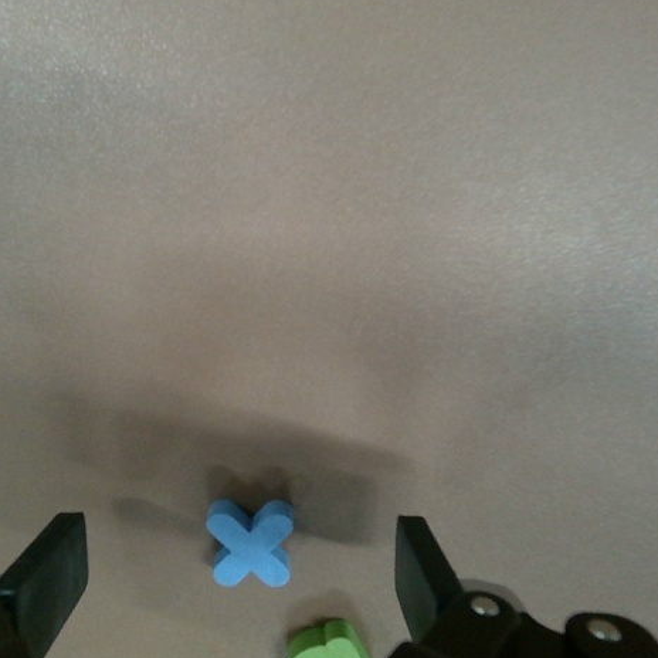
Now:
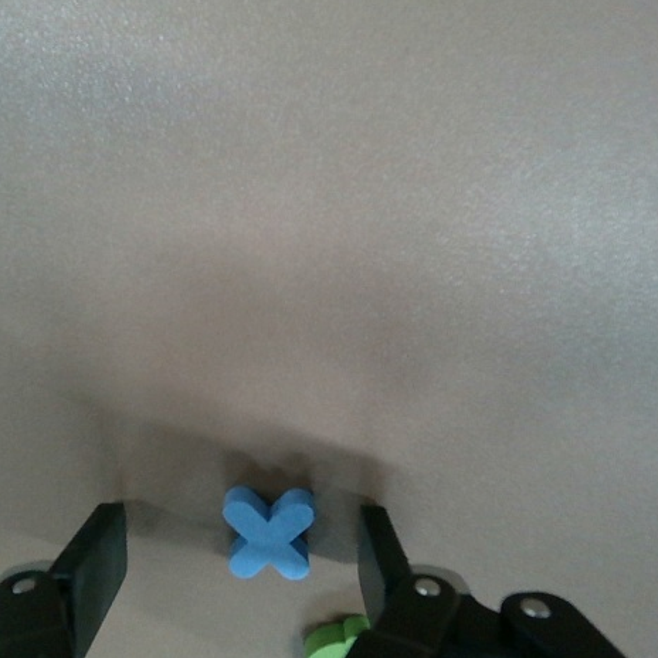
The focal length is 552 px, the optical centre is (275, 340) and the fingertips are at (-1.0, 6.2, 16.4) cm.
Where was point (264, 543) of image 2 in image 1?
[246, 553]
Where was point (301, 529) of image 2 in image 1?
[281, 539]
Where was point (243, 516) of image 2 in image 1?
[225, 528]
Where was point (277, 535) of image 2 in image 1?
[258, 544]
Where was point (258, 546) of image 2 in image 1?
[241, 555]
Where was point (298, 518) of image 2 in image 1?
[277, 528]
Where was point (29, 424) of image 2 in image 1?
[18, 425]
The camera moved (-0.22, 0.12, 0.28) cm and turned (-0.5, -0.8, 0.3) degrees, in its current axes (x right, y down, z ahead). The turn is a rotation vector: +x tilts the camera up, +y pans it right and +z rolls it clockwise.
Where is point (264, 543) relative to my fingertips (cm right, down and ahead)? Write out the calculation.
Match in image 1: (246, 553)
Lens distortion: small
With the camera's turn undone = (246, 553) rotated by (0.5, 0.8, -0.3) degrees = (255, 547)
Disparity in x = 255 - 264 = -9 px, too small to triangulate
Estimated depth ~ 14.7 cm
Right of the camera = (x - centre x) * depth / focal length = (264 - 275) * 14.7 / 552 = -0.3 cm
Down from the camera = (y - centre y) * depth / focal length = (543 - 340) * 14.7 / 552 = 5.4 cm
From the fingertips = (right, down, depth) - fingertips = (-0.3, 5.4, 14.7) - (-1.0, 6.2, 16.4) = (0.7, -0.8, -1.7) cm
Between the fingers? yes
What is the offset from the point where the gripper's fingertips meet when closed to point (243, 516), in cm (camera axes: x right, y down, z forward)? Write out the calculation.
Match in image 1: (225, 528)
Lens distortion: small
With the camera's turn undone = (225, 528) rotated by (0.5, 0.8, -0.3) degrees = (234, 523)
Disparity in x = 234 - 243 = -9 px, too small to triangulate
Estimated depth ~ 14.5 cm
Right of the camera = (x - centre x) * depth / focal length = (243 - 275) * 14.5 / 552 = -0.8 cm
Down from the camera = (y - centre y) * depth / focal length = (516 - 340) * 14.5 / 552 = 4.6 cm
From the fingertips = (right, down, depth) - fingertips = (-0.8, 4.6, 14.5) - (-1.0, 6.2, 16.4) = (0.2, -1.6, -1.9) cm
Between the fingers? maybe
